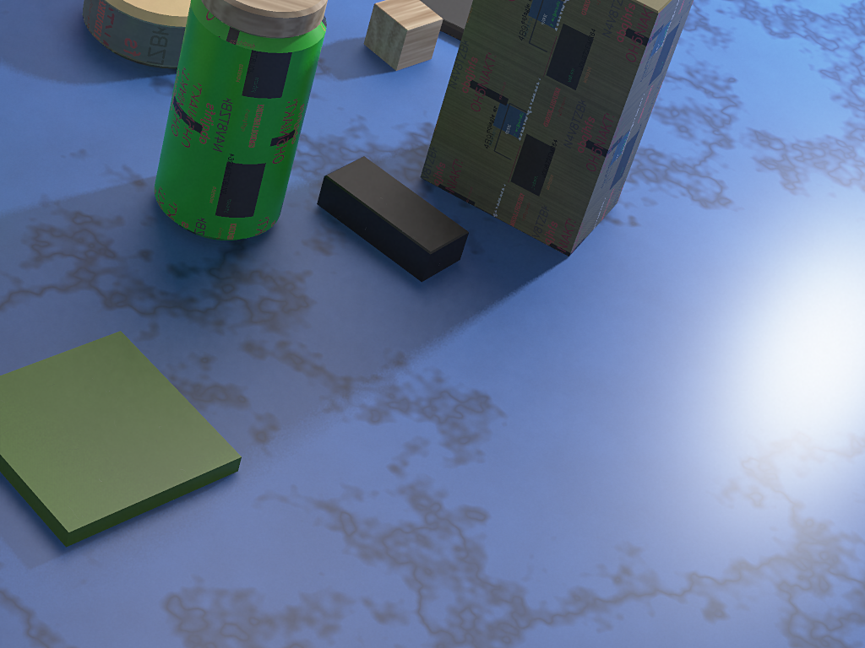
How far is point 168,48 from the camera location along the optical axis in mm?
1155

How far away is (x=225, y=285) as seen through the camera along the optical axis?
1.043m

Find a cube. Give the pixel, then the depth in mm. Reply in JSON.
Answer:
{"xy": [403, 32], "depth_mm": 1206}

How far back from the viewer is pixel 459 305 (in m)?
1.075

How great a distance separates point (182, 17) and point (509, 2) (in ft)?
0.635

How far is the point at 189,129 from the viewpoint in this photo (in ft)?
3.366

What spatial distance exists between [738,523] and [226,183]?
0.978 ft

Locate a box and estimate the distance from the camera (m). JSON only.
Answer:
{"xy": [392, 218], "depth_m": 1.082}

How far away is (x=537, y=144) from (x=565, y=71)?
0.048 meters

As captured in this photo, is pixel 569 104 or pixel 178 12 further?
pixel 178 12

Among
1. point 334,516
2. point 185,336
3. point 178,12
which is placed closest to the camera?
point 334,516

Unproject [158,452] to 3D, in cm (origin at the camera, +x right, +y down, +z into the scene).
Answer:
(-12.1, 5.7, 93.3)

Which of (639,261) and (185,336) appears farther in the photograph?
(639,261)

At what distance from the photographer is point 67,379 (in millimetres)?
954

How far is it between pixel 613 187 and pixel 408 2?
180 millimetres

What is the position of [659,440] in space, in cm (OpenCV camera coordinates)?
(11.1, 5.7, 103.4)

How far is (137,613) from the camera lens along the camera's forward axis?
0.874m

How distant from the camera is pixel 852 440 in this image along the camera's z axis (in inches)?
42.10

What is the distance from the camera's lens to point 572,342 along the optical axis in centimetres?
107.4
